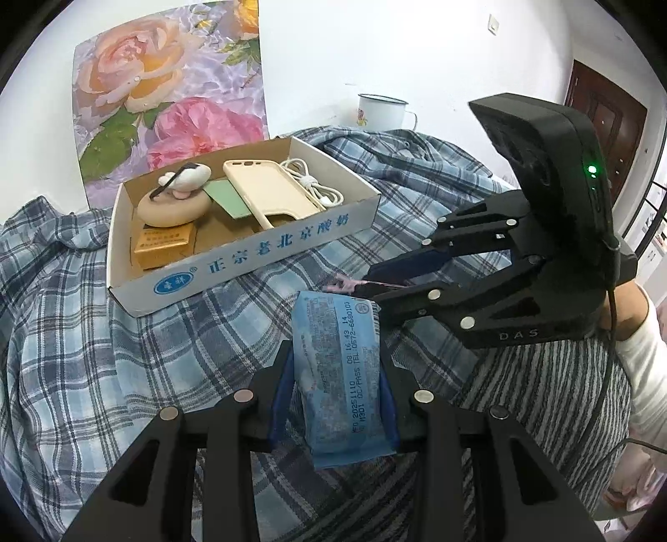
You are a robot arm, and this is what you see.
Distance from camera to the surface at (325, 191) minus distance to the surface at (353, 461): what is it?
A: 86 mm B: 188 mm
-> B
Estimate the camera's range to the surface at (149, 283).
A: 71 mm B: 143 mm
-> B
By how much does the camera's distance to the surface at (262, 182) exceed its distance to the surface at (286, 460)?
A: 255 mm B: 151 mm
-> B
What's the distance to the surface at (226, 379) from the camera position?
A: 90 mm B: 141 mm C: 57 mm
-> B
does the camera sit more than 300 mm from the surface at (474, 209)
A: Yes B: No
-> B
